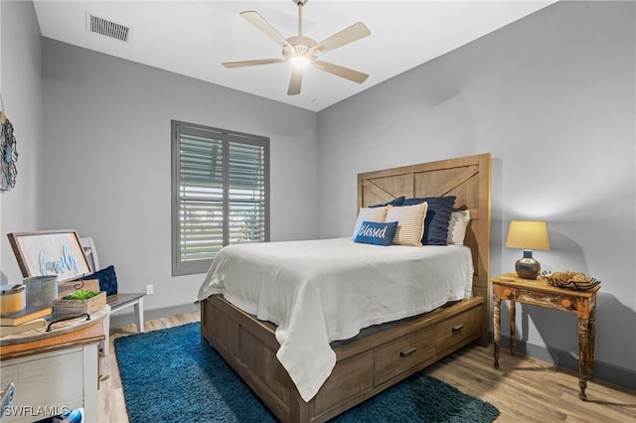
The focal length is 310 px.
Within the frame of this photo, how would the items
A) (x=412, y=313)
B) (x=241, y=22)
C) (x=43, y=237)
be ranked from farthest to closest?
(x=241, y=22), (x=412, y=313), (x=43, y=237)

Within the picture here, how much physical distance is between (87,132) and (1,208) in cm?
184

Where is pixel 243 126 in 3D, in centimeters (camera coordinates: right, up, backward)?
(-105, 121, -443)

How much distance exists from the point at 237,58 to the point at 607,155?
3.50 m

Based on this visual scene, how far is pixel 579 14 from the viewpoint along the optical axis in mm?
2422

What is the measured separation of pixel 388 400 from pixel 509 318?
155 cm

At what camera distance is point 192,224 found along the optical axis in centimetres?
398

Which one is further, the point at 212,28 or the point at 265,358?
the point at 212,28

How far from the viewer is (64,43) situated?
3.19 m

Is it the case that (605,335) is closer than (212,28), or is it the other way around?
(605,335)

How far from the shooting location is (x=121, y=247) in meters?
3.48

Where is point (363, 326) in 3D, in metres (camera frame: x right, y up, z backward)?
(0.27, -0.68, -1.85)

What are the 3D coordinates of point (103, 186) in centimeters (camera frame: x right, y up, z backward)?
(-233, 28, -339)

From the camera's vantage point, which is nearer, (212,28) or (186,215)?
(212,28)

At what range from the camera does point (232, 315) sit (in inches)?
91.0

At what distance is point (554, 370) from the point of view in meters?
2.41

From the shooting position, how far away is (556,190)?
253cm

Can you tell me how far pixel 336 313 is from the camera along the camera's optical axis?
1743 mm

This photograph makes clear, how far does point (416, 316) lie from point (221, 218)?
114 inches

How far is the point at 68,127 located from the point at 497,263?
4460 mm

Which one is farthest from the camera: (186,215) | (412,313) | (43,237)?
(186,215)

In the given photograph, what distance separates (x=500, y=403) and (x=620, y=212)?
1591 millimetres

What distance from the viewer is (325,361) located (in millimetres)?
1625
